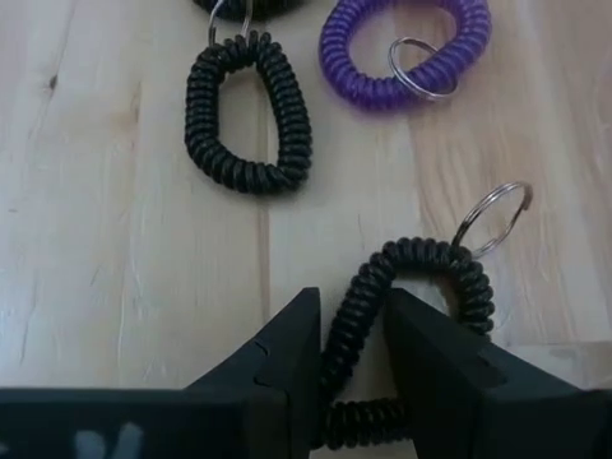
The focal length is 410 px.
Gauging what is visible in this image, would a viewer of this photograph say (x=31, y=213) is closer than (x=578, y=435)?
No

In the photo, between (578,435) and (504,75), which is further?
(504,75)

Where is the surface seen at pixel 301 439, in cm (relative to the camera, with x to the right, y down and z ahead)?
(-0.1, 3.5, 6.9)

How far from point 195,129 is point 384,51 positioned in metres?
0.053

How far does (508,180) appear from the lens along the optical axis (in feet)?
0.316

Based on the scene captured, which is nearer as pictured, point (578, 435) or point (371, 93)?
point (578, 435)

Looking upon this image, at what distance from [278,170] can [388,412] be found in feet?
0.191

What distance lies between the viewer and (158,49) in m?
0.124

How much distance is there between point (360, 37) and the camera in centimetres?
11.3

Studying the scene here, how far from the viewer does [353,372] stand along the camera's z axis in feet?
0.297

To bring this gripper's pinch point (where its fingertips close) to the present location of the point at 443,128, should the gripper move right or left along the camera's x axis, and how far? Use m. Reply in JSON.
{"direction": "right", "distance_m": 0.021}

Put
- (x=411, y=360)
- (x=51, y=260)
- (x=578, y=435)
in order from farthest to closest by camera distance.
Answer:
(x=51, y=260) > (x=411, y=360) > (x=578, y=435)

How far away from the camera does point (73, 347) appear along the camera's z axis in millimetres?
99

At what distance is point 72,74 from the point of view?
0.410 ft

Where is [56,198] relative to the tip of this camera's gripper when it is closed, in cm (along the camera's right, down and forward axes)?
(-8.1, -2.8, 0.5)

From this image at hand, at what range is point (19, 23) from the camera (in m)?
0.132

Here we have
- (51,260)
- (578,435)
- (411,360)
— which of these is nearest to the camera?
(578,435)

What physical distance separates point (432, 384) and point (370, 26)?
0.096m

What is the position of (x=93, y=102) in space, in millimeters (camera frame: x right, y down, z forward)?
(-62, -37, 121)

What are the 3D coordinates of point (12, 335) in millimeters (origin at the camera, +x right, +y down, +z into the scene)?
(-73, 26, 103)

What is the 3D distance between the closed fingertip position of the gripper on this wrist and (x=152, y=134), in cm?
7.0

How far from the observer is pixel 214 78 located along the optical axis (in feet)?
0.352

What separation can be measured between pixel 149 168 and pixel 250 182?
2.9 centimetres

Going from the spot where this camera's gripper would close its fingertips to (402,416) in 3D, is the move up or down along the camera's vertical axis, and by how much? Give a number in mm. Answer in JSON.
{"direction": "down", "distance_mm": 19}

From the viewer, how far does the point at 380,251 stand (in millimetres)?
95

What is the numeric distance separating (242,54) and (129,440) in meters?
0.096

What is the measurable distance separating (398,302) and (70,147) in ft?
0.327
